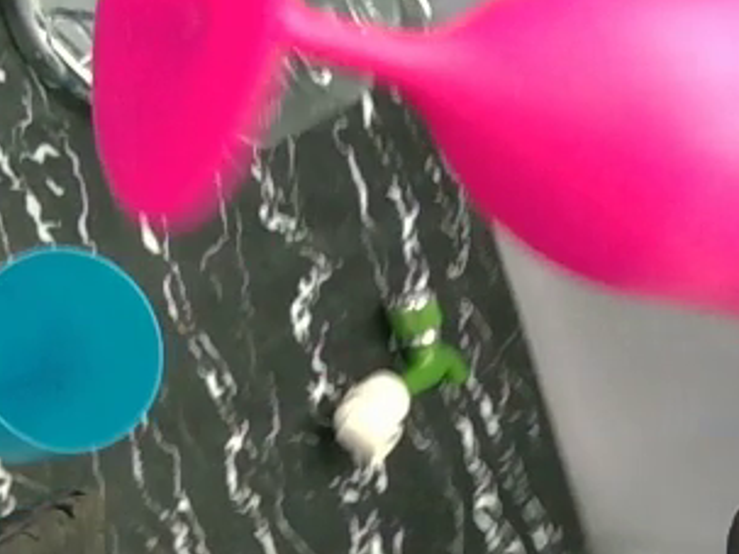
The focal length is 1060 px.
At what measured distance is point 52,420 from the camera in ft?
1.55

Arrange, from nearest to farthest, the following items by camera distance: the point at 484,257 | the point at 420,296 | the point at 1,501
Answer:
1. the point at 1,501
2. the point at 420,296
3. the point at 484,257

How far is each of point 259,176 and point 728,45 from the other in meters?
0.55

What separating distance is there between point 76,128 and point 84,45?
0.159 feet

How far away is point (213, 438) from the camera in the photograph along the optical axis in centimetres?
66.3

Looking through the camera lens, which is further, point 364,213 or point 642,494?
point 642,494

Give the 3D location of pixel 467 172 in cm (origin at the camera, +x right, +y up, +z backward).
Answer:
(2.1, 2.2, -22.8)

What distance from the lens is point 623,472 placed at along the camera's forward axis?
0.91 meters

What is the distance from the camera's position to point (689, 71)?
214mm

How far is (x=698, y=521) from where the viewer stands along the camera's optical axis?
0.87 metres

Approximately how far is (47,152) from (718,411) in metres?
0.54

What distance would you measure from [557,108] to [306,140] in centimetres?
58.0

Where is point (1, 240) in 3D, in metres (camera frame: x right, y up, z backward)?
(-0.201, 0.019, -0.597)

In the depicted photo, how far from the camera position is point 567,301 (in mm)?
910

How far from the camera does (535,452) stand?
0.89 metres

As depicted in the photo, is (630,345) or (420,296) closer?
(420,296)

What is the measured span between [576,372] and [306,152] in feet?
1.04

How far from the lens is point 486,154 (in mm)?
220

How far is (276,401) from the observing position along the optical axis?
704 mm

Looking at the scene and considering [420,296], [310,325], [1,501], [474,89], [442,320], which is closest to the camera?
[474,89]

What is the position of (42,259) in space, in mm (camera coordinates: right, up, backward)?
(-130, 6, -434)

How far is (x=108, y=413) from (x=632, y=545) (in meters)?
0.62
